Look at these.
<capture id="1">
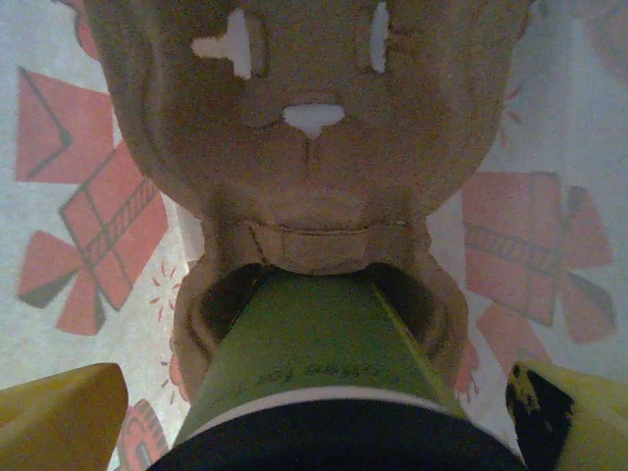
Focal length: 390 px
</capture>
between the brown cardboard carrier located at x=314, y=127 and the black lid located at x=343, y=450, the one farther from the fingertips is the brown cardboard carrier.
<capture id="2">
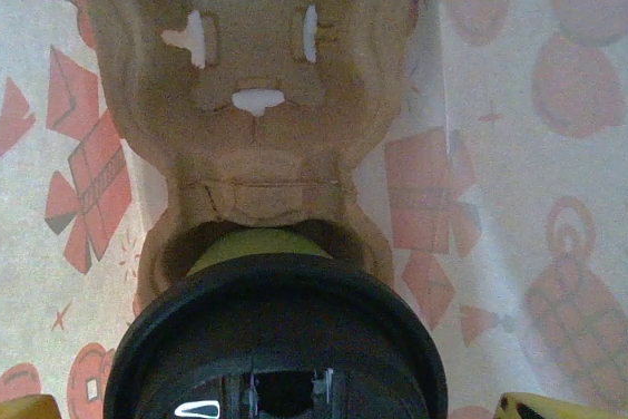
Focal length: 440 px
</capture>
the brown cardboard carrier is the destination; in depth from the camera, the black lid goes farther
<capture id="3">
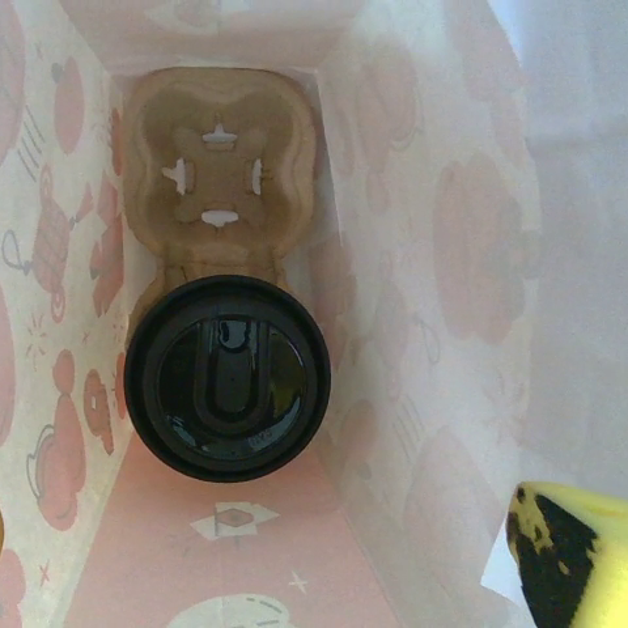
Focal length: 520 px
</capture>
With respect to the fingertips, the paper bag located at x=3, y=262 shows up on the left side of the frame.
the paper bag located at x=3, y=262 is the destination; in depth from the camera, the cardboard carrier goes closer
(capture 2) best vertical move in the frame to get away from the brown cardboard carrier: down
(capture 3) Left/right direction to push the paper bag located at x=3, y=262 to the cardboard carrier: right.
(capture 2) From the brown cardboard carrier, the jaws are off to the right as seen in the photo.
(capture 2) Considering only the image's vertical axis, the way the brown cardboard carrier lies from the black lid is up.
